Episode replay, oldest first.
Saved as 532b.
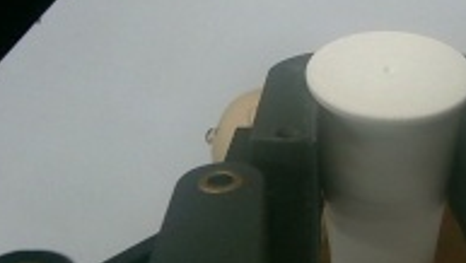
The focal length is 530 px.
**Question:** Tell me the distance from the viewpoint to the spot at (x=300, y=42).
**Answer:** 28.8 cm

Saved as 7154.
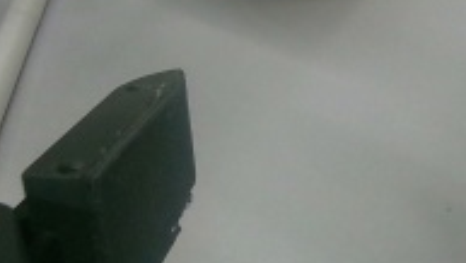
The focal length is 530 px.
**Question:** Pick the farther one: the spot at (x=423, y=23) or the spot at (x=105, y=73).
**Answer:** the spot at (x=105, y=73)

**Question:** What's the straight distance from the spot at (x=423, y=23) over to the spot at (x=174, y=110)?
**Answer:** 10.9 cm

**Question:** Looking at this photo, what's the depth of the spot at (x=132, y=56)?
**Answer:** 20.8 cm

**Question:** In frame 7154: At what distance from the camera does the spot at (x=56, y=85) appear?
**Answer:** 21.5 cm

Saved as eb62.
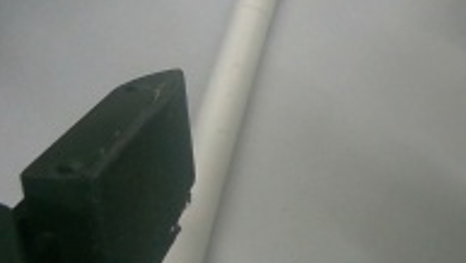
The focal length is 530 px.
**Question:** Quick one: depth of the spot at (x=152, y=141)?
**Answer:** 8.5 cm

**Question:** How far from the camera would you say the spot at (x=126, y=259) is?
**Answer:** 7.8 cm

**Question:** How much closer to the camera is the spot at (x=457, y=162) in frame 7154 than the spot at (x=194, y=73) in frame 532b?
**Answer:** 18.3 cm

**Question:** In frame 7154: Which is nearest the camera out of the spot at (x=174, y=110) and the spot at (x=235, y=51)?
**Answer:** the spot at (x=174, y=110)

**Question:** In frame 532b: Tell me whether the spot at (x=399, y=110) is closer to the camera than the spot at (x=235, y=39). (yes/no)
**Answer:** yes

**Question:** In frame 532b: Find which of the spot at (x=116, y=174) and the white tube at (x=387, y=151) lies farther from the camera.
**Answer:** the spot at (x=116, y=174)

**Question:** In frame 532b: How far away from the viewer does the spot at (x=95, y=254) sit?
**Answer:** 27.9 cm

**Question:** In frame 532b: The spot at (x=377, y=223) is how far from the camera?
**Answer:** 9.3 cm

